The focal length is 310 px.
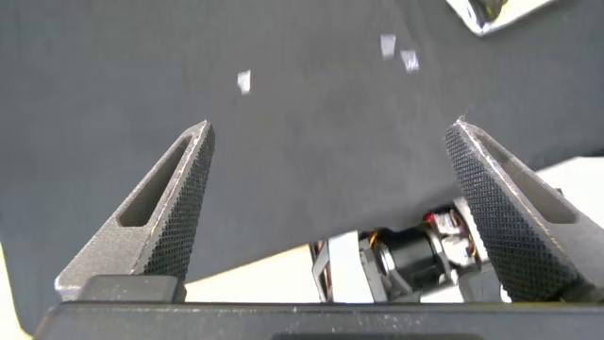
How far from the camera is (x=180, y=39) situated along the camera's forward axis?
1.387 ft

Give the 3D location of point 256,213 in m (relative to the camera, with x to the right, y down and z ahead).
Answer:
(-0.051, 0.058, 0.391)

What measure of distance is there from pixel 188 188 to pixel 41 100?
450 millimetres

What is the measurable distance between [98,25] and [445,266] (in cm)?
56.3

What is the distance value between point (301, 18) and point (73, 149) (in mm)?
357

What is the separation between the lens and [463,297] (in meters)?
0.36

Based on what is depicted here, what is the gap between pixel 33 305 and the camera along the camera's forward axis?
1.233ft

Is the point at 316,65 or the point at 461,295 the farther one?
the point at 316,65

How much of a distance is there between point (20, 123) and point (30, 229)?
14.4cm

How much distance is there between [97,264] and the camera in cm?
7.1

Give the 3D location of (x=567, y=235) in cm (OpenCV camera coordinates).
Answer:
(6.7, 1.7, 7.5)

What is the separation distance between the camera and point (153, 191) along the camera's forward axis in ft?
0.31

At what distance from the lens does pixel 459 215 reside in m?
0.38

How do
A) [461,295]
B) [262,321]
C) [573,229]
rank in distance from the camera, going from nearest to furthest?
[262,321]
[573,229]
[461,295]

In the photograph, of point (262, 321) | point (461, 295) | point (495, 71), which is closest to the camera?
point (262, 321)

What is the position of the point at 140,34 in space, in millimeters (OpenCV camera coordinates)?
(-219, -188, 423)

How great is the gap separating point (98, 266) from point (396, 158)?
0.38 m

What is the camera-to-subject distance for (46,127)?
1.329ft

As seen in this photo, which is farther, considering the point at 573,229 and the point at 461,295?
the point at 461,295

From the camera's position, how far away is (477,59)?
1.376ft

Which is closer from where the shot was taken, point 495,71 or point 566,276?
point 566,276

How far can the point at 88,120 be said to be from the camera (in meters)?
0.41

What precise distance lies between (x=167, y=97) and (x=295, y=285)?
300 mm
